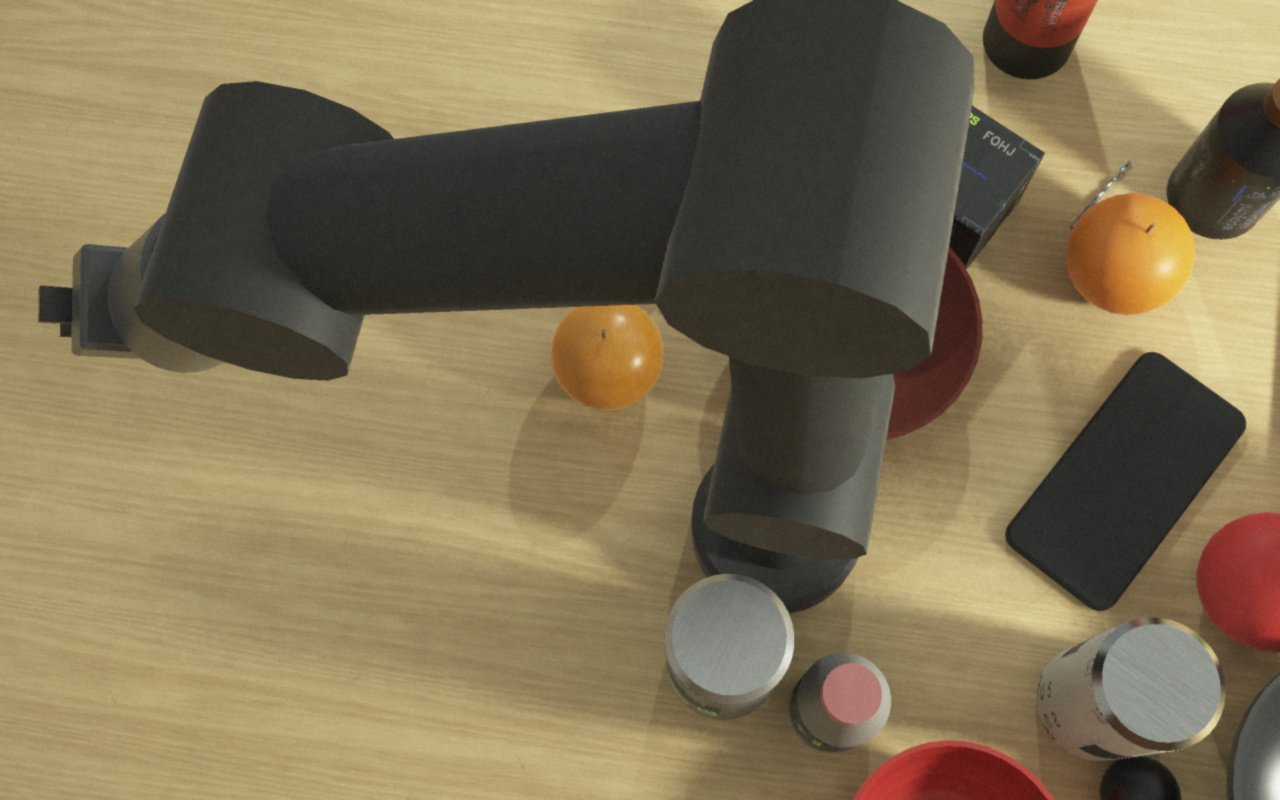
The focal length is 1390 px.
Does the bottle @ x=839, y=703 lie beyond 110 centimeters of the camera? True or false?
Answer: false
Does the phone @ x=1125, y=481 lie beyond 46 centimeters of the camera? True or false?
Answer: true
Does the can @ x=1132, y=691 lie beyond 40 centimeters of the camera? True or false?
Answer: true
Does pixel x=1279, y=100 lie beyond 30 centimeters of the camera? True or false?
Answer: true
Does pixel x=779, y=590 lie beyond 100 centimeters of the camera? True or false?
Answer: false
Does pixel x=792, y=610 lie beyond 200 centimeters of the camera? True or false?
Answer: false
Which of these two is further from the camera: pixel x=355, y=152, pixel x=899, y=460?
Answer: pixel x=899, y=460
